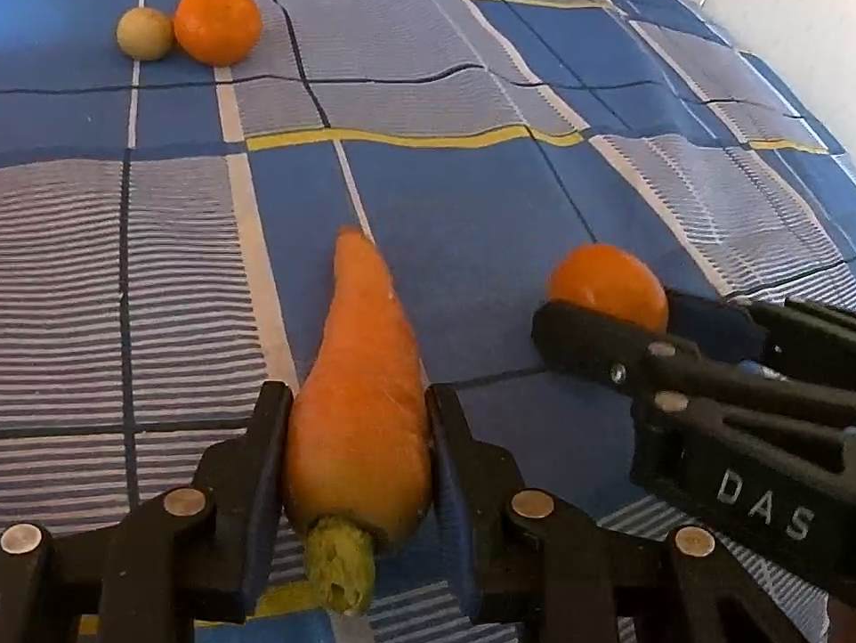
Q1. Suppose you skip the carrot except when it is nearer the camera than the small yellowish fruit at 144,33. Do you skip the carrot?
A1. no

Q2. If the photo were a map with north at the top, would the carrot be north of the small yellowish fruit at 144,33?
A2. no

Q3. If a detector's box slid from the carrot onto the small yellowish fruit at 144,33 by mistake, did it slide left or right?
A3. left

Q4. Facing the camera, which way do I nudge the carrot so it gets nearer the small yellowish fruit at 144,33, my left or right?
A4. right

Q5. Would the small yellowish fruit at 144,33 have a smaller row number than the carrot in an image array where row 0 is the top?
A5. yes

